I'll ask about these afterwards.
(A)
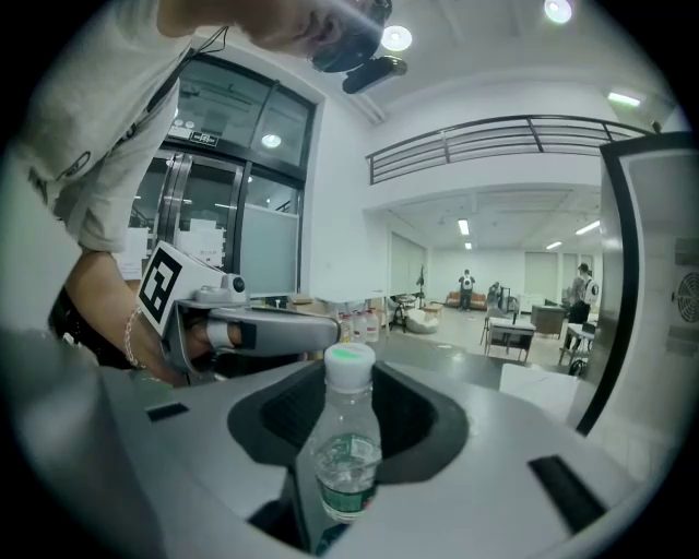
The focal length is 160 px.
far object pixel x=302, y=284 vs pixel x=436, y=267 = pixel x=436, y=267
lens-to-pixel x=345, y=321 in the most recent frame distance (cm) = 210
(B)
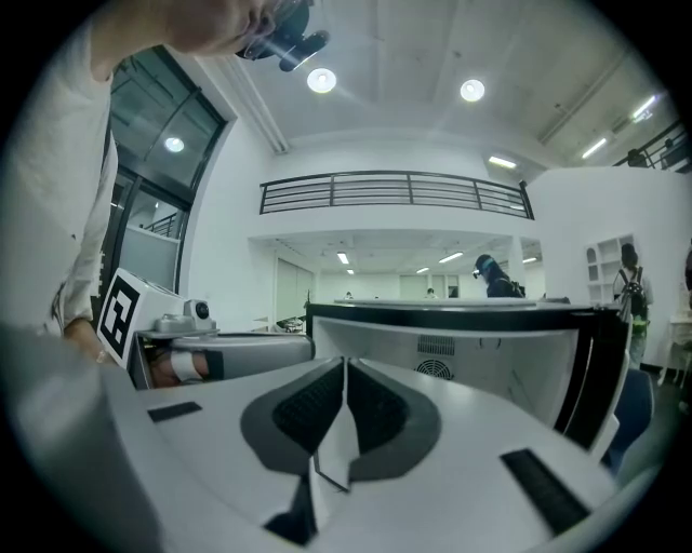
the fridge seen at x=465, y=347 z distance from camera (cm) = 31
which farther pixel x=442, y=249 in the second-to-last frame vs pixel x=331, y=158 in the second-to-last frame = pixel x=442, y=249 in the second-to-last frame
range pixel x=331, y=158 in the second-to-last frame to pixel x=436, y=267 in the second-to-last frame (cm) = 616
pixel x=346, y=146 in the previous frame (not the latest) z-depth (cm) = 273
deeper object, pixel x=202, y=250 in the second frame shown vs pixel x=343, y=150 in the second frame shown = pixel x=343, y=150 in the second frame shown
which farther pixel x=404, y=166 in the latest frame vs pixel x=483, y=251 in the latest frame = pixel x=483, y=251 in the latest frame
